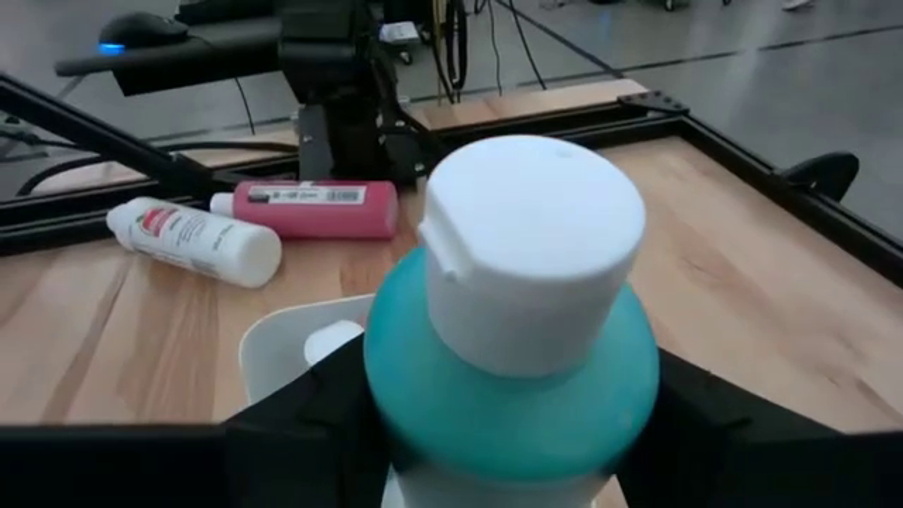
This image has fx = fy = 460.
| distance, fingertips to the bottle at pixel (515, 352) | 0.050 metres |
